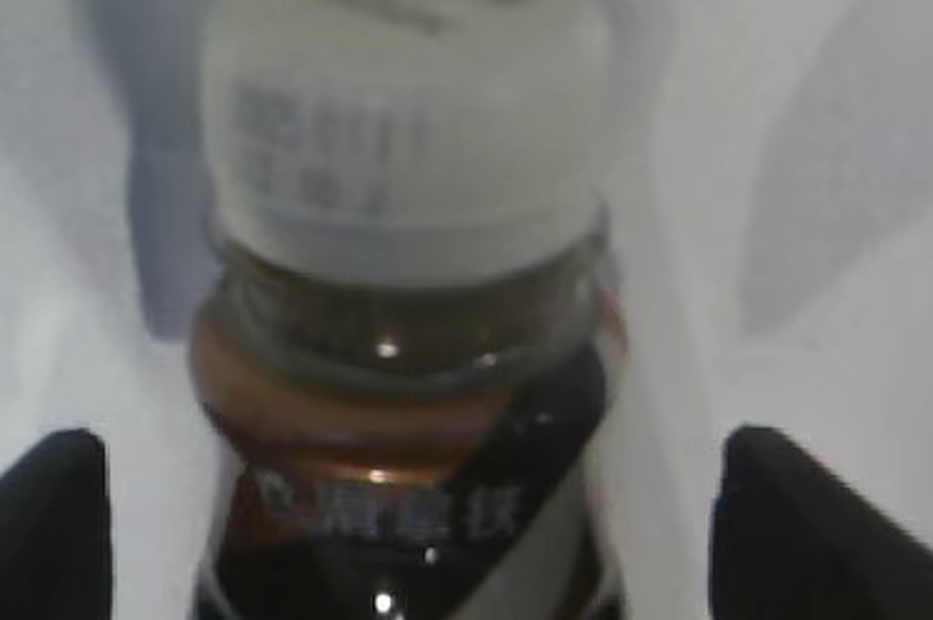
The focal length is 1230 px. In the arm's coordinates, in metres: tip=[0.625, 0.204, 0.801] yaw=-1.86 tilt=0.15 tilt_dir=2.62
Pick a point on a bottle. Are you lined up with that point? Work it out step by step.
Bottle: pixel (406, 611)
Spot straight below the gripper: (414, 518)
Gap right in the picture ≈ 0.000 m
Gap up in the picture ≈ 0.011 m, ignoring height (the point only appears below the landing spot because of the viewpoint)
Picture right, in the arm's axes = (cos(yaw), sin(yaw)) = (cos(-1.86), sin(-1.86)) = (-0.285, -0.958)
Picture up, in the arm's axes = (-sin(yaw), cos(yaw)) = (0.958, -0.285)
Move = gap right * picture right + gap up * picture up = 0.000 * (-0.285, -0.958) + 0.011 * (0.958, -0.285) = (0.011, -0.003) m
Goal = tip + move = (0.625, 0.204) + (0.011, -0.003) = (0.636, 0.201) m
Distance to move = sqrt(0.011^2 + (-0.003)^2) = 0.011 m
Lined up (within 0.02 m)? 0.011 < 0.02, so yes
